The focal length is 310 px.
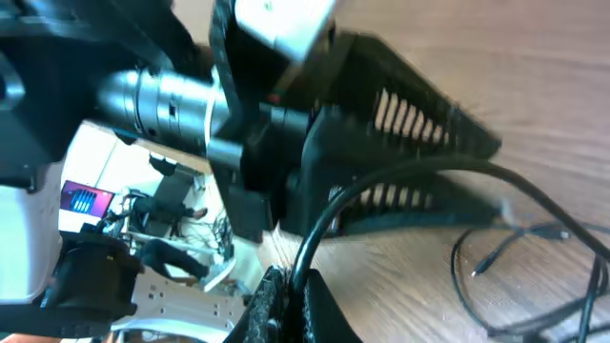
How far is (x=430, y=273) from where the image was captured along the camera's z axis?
445 millimetres

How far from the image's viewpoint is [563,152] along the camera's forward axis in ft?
1.223

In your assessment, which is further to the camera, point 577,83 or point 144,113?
point 577,83

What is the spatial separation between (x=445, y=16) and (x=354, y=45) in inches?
23.45

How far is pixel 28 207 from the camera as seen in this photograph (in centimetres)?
19.5

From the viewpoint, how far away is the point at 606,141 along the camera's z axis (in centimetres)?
34.6

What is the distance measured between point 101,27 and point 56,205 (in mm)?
173

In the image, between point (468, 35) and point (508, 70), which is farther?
point (468, 35)

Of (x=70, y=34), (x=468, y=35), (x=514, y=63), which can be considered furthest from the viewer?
(x=468, y=35)

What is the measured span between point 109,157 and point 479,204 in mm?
3870

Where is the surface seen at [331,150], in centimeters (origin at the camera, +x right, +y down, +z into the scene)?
(1.0, -0.7, 10.6)

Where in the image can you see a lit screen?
(86,201)

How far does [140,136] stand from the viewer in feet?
0.514

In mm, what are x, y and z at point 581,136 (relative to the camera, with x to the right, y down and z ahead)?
(333, -40, 364)

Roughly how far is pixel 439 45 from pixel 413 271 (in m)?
0.425

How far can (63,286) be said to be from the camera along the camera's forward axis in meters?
0.301

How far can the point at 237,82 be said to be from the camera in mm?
116

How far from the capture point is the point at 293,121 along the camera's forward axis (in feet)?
0.359
